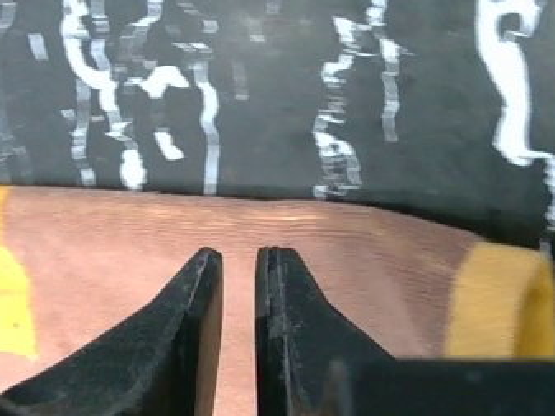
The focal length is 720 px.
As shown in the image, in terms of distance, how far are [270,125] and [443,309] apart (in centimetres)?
7.1

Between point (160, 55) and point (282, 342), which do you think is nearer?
point (282, 342)

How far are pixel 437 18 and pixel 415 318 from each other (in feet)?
0.237

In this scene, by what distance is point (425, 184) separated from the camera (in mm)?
178

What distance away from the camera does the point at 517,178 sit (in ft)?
0.540

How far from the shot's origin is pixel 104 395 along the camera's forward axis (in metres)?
0.072

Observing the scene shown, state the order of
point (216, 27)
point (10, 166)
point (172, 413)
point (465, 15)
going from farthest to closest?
point (10, 166)
point (216, 27)
point (465, 15)
point (172, 413)

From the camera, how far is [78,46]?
0.241m

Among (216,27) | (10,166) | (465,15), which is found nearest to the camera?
(465,15)

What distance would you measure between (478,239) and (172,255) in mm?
100

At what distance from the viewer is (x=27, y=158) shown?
0.887 ft

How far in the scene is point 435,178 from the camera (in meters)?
0.176

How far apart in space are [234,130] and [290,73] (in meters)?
0.026

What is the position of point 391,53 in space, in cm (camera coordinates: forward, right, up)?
(17.6, 2.8, 3.8)

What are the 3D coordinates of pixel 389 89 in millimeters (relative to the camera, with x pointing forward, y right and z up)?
(178, 28, 30)

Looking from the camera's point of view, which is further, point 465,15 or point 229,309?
point 229,309

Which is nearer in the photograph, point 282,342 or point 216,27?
point 282,342

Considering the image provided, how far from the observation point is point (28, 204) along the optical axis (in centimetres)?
26.4

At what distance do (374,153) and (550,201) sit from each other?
0.045 m

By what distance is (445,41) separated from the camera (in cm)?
16.7

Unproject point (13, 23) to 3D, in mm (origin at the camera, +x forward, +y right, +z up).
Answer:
(258, -96, 68)

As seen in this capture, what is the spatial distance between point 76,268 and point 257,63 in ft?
0.349

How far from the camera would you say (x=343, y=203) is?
193mm
